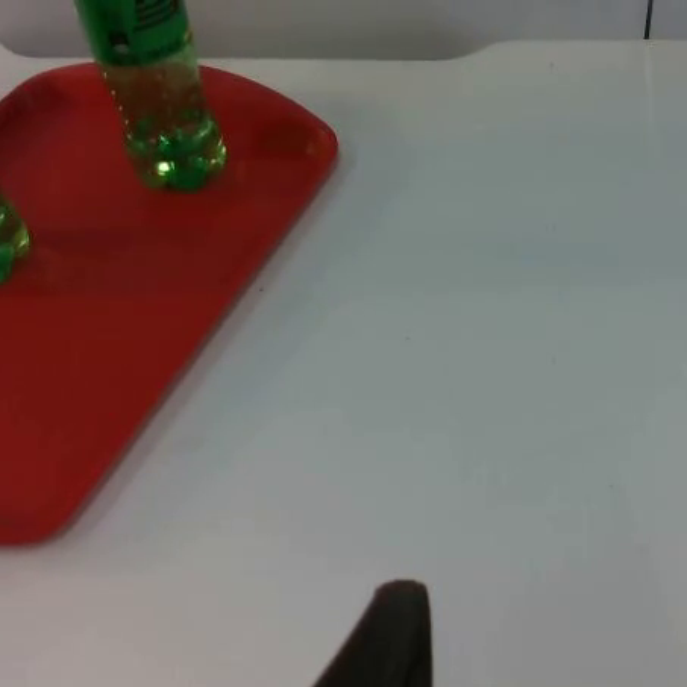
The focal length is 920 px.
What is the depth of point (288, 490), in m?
0.47
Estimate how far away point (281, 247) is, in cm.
58.5
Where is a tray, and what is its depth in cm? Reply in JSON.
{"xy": [134, 269], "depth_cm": 57.1}
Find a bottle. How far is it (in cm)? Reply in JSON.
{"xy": [141, 38], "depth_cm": 53.3}
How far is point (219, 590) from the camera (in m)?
0.43
